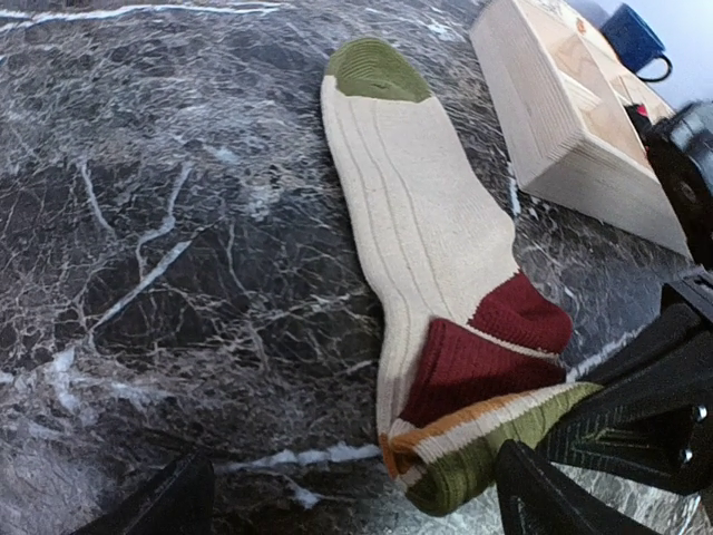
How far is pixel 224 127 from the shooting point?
14.8 cm

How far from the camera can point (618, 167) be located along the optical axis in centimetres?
16.8

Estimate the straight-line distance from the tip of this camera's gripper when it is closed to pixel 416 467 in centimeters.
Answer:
2.0

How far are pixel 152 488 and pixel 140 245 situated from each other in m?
0.08

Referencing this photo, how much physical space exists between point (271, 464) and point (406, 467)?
4.2cm

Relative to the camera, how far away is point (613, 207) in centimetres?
20.5

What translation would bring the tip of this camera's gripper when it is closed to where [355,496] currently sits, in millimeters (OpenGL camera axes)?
(1, -22, -20)

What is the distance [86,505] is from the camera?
0.08 metres

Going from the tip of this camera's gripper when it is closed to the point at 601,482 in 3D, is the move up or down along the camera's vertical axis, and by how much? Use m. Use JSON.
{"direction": "down", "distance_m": 0.057}

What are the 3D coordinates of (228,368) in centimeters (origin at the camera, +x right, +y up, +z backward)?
(-3.8, -3.2, -11.6)

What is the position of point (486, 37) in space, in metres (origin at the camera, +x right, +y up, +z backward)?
(0.103, 0.170, -0.233)

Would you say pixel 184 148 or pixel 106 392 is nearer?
pixel 106 392

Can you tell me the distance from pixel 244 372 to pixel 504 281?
114mm

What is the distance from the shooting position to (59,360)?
0.316 feet

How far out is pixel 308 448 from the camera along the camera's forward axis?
11.4cm

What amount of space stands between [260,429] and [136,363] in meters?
0.04

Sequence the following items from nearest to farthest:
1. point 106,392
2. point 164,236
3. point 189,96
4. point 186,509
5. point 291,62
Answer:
point 186,509
point 106,392
point 164,236
point 189,96
point 291,62

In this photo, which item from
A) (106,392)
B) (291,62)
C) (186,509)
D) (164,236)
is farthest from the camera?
(291,62)

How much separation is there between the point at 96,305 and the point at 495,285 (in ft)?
0.51

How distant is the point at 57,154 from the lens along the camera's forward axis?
0.388 ft

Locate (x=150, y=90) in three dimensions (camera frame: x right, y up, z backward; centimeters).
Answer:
(-8.8, 8.0, -14.3)

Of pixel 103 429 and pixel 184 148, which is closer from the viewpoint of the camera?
pixel 103 429

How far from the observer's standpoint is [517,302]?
15.5 centimetres

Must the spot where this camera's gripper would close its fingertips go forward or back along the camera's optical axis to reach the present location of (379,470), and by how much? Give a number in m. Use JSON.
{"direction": "forward", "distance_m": 0.026}

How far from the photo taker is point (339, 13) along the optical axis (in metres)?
0.21

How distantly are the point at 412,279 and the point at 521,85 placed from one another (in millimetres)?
151

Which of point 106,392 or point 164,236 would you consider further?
point 164,236
